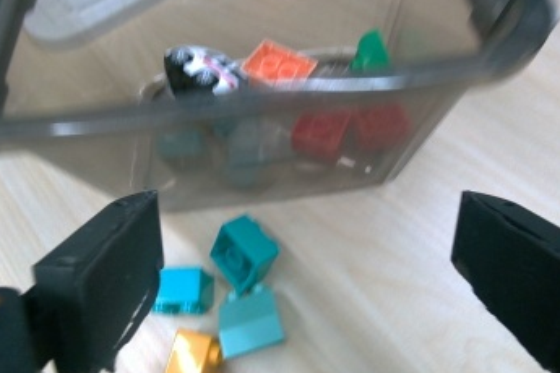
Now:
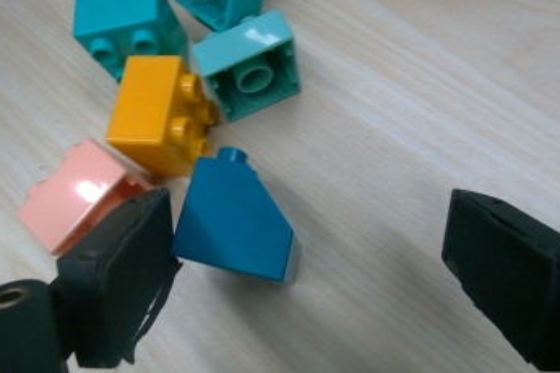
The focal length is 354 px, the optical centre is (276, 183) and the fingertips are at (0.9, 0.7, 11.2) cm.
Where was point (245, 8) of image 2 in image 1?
[256, 281]
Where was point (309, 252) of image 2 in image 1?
out of view
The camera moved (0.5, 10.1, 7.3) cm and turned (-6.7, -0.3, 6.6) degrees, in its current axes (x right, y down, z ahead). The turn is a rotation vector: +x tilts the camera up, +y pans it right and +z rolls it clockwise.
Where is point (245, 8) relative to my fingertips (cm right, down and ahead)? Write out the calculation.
In image 1: (256, 281)
Lens distortion: small
With the camera's turn undone = (256, 281) rotated by (6.7, 0.3, -6.6) degrees = (267, 239)
Parallax in y = 239 - 8 = 231 px
Pixels from centre = 239 - 183 = 56 px
Depth = (focal length * move down - pixels from centre * move ahead) / parallax = (354 * 10.1 - 56 * 7.3) / 231 = (3575.4 - 408.8) / 231 = 3166.6 / 231 = 13.7 cm
Right of the camera = (x - centre x) * depth / focal length = (245 - 276) * 13.7 / 354 = -1.2 cm
Down from the camera = (y - centre y) * depth / focal length = (8 - 183) * 13.7 / 354 = -6.8 cm
Offset = (right, down, depth) - fingertips = (-1.2, -6.8, 13.7) - (0.9, 0.7, 11.2) = (-2.1, -7.5, 2.5) cm
Between the fingers? no
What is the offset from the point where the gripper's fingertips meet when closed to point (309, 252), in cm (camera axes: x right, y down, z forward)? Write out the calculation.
In image 1: out of view, so can't triangulate
Depth by eye: about 11.9 cm
Right of the camera = (x - centre x) * depth / focal length = (309 - 276) * 11.9 / 354 = 1.1 cm
Down from the camera = (y - centre y) * depth / focal length = (252 - 183) * 11.9 / 354 = 2.3 cm
Offset = (right, down, depth) - fingertips = (1.1, 2.3, 11.9) - (0.9, 0.7, 11.2) = (0.2, 1.6, 0.7) cm
Between the fingers? maybe
